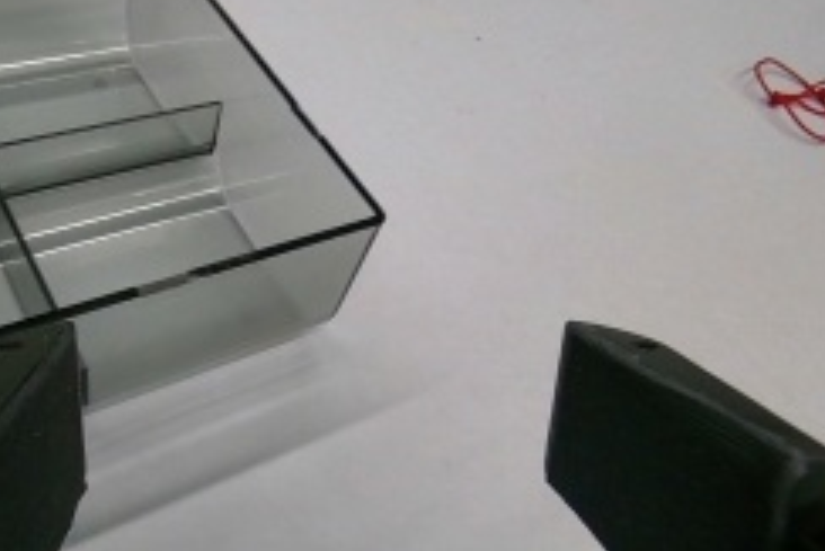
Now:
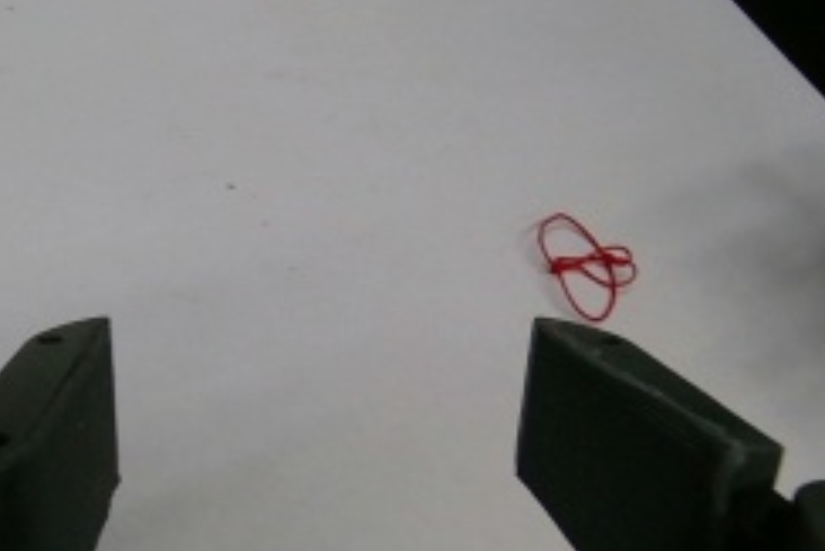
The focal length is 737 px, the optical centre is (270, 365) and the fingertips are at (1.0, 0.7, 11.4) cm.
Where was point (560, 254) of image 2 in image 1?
[777, 89]
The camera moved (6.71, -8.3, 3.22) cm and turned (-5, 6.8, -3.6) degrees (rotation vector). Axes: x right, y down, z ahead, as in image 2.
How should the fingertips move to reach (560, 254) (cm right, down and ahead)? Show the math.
In image 1: (777, 89)
Lens distortion: small
With the camera's turn undone = (777, 89) rotated by (5, -6.8, 3.6) degrees = (689, 65)
Parallax in y = 65 - 254 = -189 px
Pixels from centre = 65 - 365 = -300 px
Depth = (focal length * move down - pixels from centre * move ahead) / parallax = (737 * (-8.3) - (-300) * 3.22) / (-189) = (-6117.1 - (-966)) / (-189) = -5151.1 / (-189) = 27.3 cm
Right of the camera = (x - centre x) * depth / focal length = (560 - 270) * 27.3 / 737 = 10.7 cm
Down from the camera = (y - centre y) * depth / focal length = (254 - 365) * 27.3 / 737 = -4.1 cm
Offset = (right, down, depth) - fingertips = (10.7, -4.1, 27.3) - (1.0, 0.7, 11.4) = (9.7, -4.8, 15.9) cm
Between the fingers? no
